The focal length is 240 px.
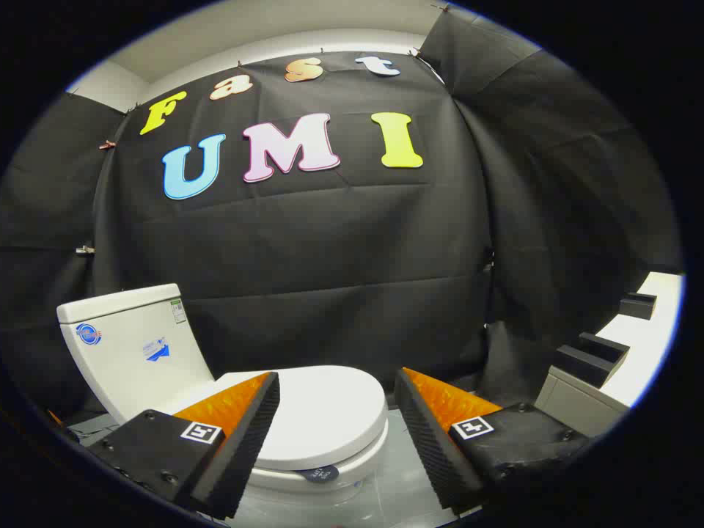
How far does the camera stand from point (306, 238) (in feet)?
2.664

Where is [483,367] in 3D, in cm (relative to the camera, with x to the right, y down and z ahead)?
(63.6, 55.3, 88.8)

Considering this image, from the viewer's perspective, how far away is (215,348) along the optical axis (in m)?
0.795

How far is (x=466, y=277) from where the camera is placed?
0.866 m

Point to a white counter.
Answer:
(646, 345)

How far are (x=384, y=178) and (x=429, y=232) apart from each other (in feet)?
0.931

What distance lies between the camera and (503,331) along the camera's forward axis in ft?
2.647

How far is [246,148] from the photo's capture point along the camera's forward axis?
0.773m

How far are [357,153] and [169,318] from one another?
0.896 meters

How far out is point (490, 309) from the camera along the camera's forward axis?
890mm

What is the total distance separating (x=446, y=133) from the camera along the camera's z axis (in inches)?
32.87

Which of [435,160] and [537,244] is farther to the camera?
[435,160]

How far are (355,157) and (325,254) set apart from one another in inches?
17.19

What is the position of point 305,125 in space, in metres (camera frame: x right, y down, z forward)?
(-0.177, -0.642, 0.783)

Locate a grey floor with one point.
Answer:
(397, 484)

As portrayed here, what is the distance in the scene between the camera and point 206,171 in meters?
0.760

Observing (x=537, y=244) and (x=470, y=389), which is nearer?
(x=537, y=244)

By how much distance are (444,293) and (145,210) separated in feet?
4.492
